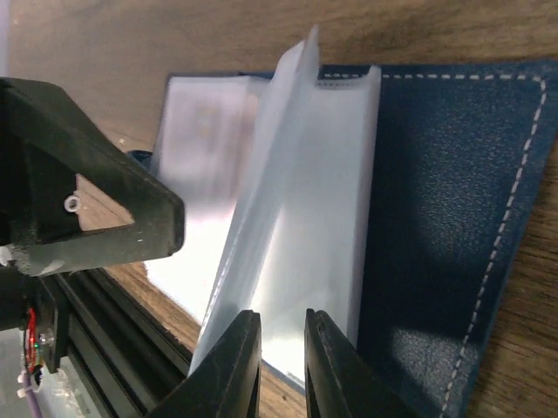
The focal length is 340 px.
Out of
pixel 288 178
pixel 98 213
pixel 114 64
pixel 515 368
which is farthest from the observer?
pixel 98 213

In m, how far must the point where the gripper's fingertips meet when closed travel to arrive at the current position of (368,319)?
0.03

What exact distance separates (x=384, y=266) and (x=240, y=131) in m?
0.06

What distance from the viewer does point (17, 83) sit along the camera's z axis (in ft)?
0.34

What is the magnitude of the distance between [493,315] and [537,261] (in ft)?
0.05

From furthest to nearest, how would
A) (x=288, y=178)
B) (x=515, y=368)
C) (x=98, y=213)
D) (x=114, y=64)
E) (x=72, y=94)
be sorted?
(x=72, y=94)
(x=98, y=213)
(x=114, y=64)
(x=288, y=178)
(x=515, y=368)

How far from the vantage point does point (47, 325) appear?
300mm

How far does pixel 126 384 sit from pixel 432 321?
8.01 inches

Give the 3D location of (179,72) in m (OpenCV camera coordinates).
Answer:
(-0.049, -0.068, 0.169)

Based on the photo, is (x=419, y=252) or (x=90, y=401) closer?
(x=419, y=252)

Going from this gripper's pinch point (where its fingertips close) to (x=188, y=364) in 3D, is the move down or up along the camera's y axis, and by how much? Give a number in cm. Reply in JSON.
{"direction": "down", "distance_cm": 4.6}

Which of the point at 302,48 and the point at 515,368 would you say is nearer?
the point at 515,368

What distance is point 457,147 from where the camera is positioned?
0.265 feet

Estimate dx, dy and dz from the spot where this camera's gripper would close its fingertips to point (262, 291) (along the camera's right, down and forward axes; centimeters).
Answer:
(-0.7, -0.6, 2.3)

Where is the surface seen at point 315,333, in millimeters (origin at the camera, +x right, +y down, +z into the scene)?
(9, 29, 80)

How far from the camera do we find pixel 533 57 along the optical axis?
7.3 centimetres

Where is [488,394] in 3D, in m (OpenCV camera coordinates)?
(0.049, 0.043, 0.078)

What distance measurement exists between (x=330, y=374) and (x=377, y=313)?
0.121ft

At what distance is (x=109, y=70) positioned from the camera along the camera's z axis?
0.23 meters

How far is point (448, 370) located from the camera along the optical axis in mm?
83

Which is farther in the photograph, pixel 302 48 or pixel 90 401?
pixel 90 401

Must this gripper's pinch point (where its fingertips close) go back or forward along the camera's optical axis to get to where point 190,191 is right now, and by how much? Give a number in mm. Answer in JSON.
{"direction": "forward", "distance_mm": 44}

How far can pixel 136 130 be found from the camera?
201 millimetres

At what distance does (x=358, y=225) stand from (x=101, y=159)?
72mm

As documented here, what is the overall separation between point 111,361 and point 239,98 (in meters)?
0.21

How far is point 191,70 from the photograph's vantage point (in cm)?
16.2

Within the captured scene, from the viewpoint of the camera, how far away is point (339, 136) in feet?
0.31
